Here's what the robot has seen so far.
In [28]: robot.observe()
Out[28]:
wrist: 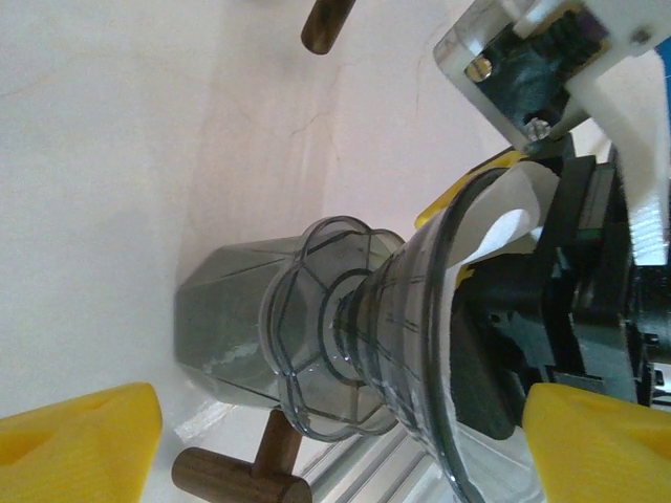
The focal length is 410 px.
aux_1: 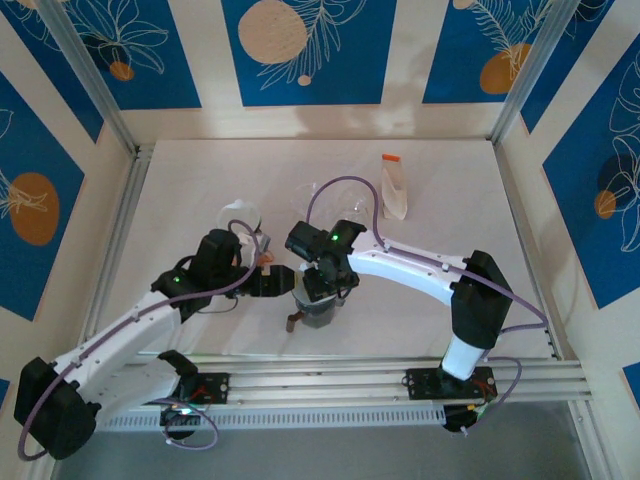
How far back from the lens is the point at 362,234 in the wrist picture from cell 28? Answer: Approximately 18.4cm.
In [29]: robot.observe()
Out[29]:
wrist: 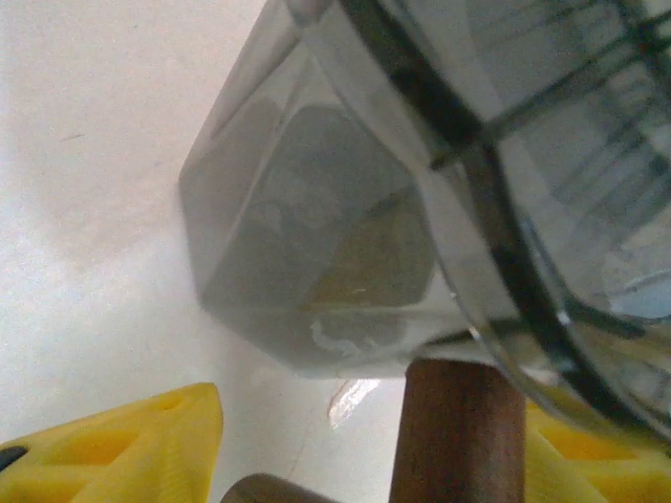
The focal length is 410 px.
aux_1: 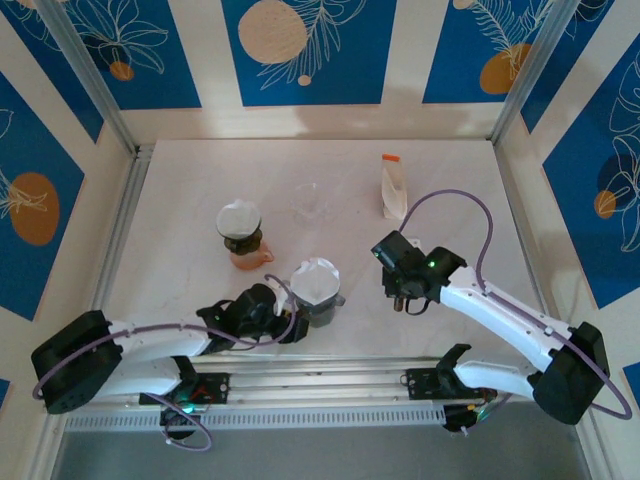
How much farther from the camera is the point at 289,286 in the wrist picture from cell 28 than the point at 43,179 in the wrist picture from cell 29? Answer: 5.5cm.
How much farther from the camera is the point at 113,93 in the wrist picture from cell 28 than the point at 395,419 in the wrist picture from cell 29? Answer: 8.1cm.
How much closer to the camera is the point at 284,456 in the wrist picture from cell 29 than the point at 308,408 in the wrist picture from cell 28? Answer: 4.2cm.
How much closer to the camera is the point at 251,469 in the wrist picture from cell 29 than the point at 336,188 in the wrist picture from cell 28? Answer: 20.6cm.
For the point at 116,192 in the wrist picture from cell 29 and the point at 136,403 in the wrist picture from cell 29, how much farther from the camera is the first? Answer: Approximately 3.0cm.
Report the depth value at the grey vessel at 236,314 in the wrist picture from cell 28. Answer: Approximately 17.7cm.
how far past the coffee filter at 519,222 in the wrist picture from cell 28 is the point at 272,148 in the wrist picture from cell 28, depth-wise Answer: Approximately 15.5cm.
